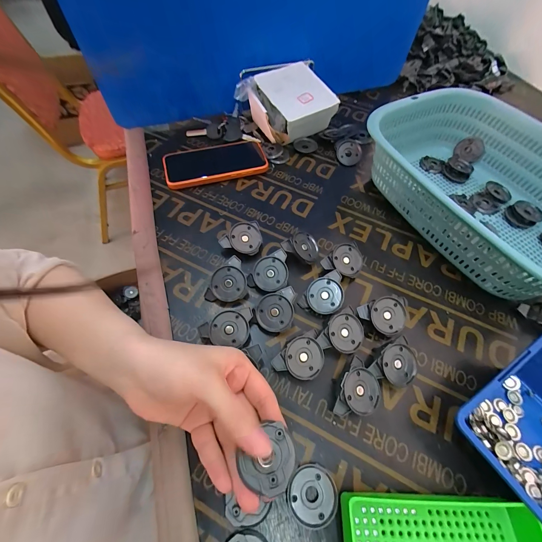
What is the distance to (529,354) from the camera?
24.8cm

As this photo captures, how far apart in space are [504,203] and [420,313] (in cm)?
25.3

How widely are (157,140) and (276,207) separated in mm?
272

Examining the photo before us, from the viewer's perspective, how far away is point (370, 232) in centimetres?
39.5

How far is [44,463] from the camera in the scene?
0.686ft

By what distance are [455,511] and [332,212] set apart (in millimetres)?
353

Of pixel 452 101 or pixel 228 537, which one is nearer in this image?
pixel 228 537

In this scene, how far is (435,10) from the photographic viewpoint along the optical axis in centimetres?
62.8

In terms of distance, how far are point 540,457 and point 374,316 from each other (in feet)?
0.64

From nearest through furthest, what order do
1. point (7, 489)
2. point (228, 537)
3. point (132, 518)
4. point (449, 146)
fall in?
point (7, 489) → point (228, 537) → point (132, 518) → point (449, 146)

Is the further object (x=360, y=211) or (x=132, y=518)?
(x=360, y=211)

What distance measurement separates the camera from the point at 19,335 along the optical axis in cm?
25.3

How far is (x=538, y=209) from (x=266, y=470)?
518mm

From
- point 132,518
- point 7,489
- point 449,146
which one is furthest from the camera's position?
point 449,146

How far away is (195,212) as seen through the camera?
40.2 cm

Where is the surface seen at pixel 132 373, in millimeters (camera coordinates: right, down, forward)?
(-102, 76, 197)

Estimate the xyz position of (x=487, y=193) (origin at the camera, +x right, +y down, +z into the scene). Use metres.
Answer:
(0.344, -0.123, 0.424)

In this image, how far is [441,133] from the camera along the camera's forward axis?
467mm

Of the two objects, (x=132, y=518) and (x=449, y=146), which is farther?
(x=449, y=146)

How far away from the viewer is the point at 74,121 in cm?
157.6

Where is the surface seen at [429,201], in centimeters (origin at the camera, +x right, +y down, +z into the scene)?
(20.0, -8.8, 33.5)

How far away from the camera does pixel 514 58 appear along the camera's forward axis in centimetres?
68.8

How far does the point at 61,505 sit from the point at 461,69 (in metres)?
0.99
